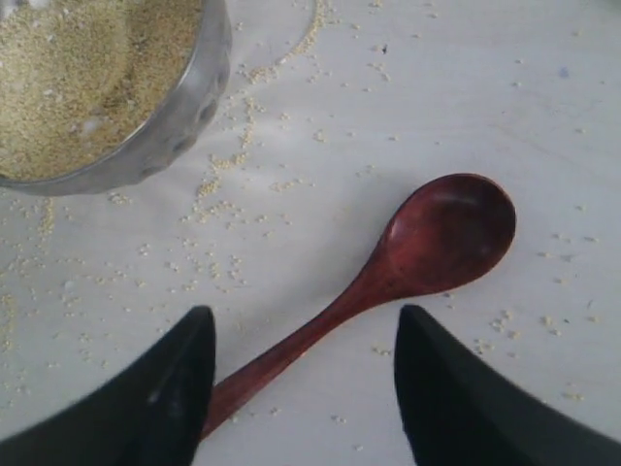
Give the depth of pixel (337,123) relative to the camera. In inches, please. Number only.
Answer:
8.9
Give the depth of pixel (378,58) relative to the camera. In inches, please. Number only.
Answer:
9.0
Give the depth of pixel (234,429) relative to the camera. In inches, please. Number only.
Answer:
8.1
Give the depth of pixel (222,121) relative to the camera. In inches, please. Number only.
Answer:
9.5
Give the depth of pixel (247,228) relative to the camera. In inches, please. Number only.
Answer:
8.9
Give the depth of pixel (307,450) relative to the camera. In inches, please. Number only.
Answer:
7.7
